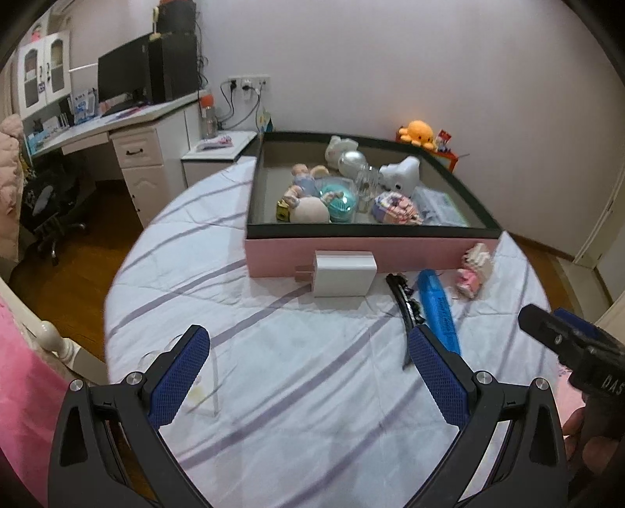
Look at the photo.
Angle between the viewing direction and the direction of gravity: 45°
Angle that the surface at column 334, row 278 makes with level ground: 83°
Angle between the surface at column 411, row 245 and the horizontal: 87°
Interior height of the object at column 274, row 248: 2.0 in
